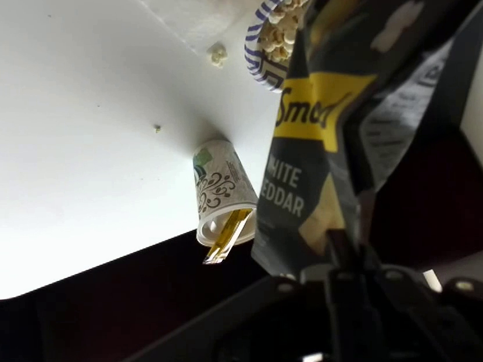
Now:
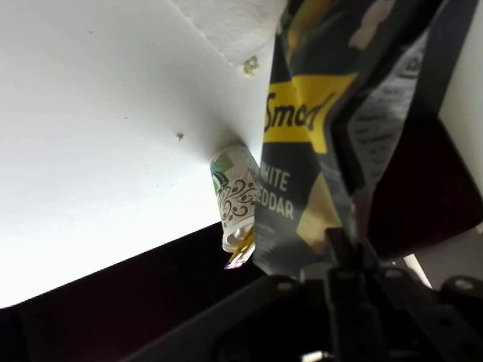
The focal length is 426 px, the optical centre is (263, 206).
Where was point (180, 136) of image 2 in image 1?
[157, 127]
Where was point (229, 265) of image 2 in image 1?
[207, 260]
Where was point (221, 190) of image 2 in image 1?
[199, 183]
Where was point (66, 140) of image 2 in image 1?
[41, 126]
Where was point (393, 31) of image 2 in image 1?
moved
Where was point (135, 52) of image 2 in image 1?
[96, 37]
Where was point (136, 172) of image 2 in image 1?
[118, 164]
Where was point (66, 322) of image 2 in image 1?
[81, 324]
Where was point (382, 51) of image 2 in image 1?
moved
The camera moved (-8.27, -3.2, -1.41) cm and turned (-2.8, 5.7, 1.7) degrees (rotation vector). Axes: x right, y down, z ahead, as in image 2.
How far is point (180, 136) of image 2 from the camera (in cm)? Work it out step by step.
Same point in image 1: (157, 127)
Lens distortion: small
Without the rotation = (157, 127) rotated by (2.8, -5.7, -1.7) degrees = (107, 106)
Disparity in x = 107 - 180 = -73 px
Pixels from centre = 107 - 263 = -156 px
Depth = (focal length * move right - pixels from centre * move ahead) / disparity = (426 * (-8.27) - (-156) * (-1.41)) / (-73) = (-3523.02 - 219.96) / (-73) = -3742.98 / (-73) = 51.3 cm
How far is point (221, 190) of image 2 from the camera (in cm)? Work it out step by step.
Same point in image 1: (199, 183)
Lens distortion: small
Without the rotation = (199, 183) rotated by (2.8, -5.7, -1.7) degrees = (154, 164)
Disparity in x = 154 - 221 = -67 px
Pixels from centre = 154 - 263 = -109 px
Depth = (focal length * move right - pixels from centre * move ahead) / disparity = (426 * (-8.27) - (-109) * (-1.41)) / (-67) = (-3523.02 - 153.69) / (-67) = -3676.71 / (-67) = 54.9 cm
